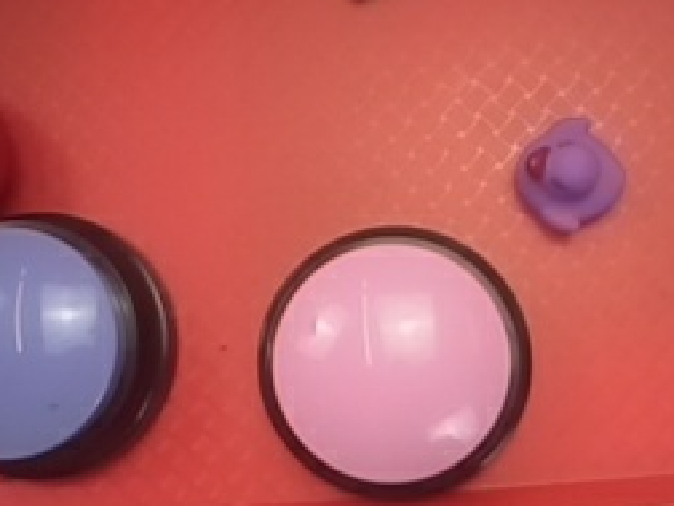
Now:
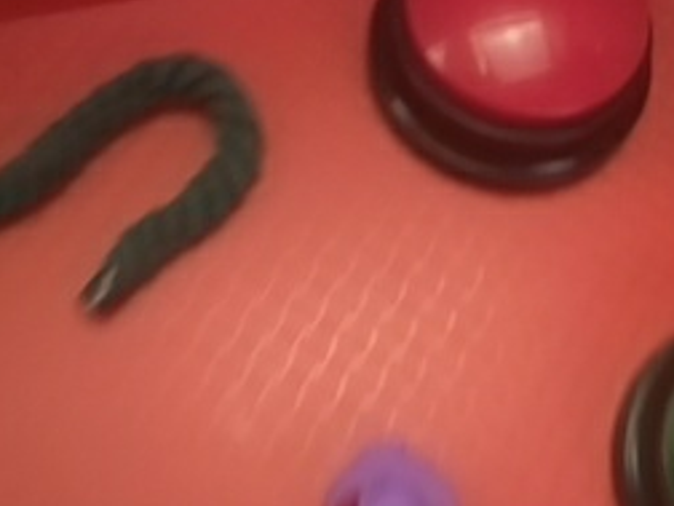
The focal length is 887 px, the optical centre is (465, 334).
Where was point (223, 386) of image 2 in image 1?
[448, 64]
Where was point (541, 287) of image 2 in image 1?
out of view
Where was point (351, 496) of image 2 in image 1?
[541, 154]
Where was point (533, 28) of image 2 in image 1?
out of view
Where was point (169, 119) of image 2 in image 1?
out of view
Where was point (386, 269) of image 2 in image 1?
out of view
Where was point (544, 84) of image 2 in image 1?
out of view
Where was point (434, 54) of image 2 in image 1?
out of view
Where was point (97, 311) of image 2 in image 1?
out of view
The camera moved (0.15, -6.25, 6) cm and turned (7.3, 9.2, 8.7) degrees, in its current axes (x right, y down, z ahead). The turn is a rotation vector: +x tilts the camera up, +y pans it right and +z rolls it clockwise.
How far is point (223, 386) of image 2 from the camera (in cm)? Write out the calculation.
Same point in image 1: (448, 64)
Lens distortion: small
Without the rotation = (448, 64) rotated by (-7.3, -9.2, -8.7) degrees = (275, 196)
Shift in y = 196 - 386 = -190 px
Pixels from centre = 196 - 334 = -138 px
Depth = (focal length * move down - pixels from centre * move ahead) / shift = (887 * (-6.25) - (-138) * 6) / (-190) = (-5543.75 - (-828)) / (-190) = -4715.75 / (-190) = 24.8 cm
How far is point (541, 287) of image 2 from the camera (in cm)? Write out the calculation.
Same point in image 1: out of view, so can't triangulate
Depth ≈ 26.8 cm
